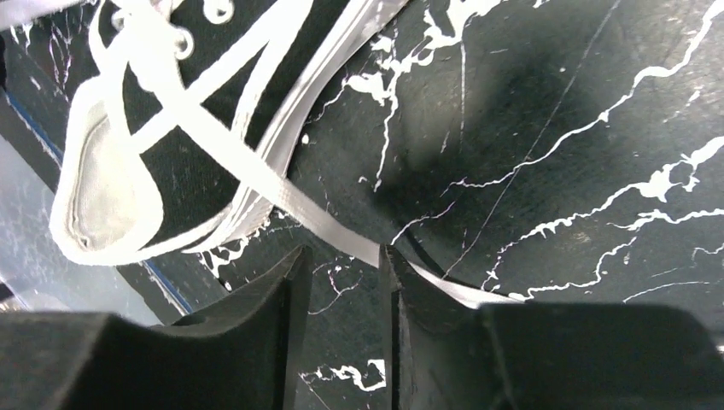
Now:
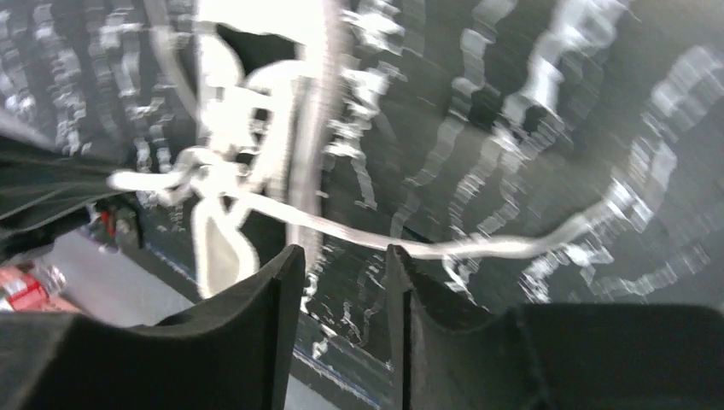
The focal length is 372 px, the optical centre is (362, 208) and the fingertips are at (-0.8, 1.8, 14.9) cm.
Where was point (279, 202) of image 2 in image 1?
[238, 139]
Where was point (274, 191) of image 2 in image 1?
[235, 113]
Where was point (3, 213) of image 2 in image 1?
out of view
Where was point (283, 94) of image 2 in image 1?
out of view
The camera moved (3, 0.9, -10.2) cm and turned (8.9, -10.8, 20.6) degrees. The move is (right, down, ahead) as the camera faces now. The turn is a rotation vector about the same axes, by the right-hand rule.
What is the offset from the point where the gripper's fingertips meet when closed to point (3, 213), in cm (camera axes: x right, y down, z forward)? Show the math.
Match in image 1: out of view, so can't triangulate
Depth ≈ 20.8 cm
Right of the camera ≈ -20.4 cm
Down from the camera ≈ 0.2 cm
From the fingertips = (right, down, depth) - fingertips = (-20.4, 0.2, 20.8) - (-0.8, 1.8, 14.9) = (-19.6, -1.6, 5.9) cm
Would the fingertips close on that exact spot? no
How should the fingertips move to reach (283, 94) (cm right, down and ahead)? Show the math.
Match in image 1: out of view, so can't triangulate
Depth ≈ 20.6 cm
Right of the camera = (x - centre x) * depth / focal length = (283 - 362) * 20.6 / 372 = -4.4 cm
Down from the camera = (y - centre y) * depth / focal length = (94 - 208) * 20.6 / 372 = -6.3 cm
From the fingertips = (right, down, depth) - fingertips = (-4.4, -6.3, 20.6) - (-0.8, 1.8, 14.9) = (-3.6, -8.1, 5.7) cm
Would the fingertips close on that exact spot? no
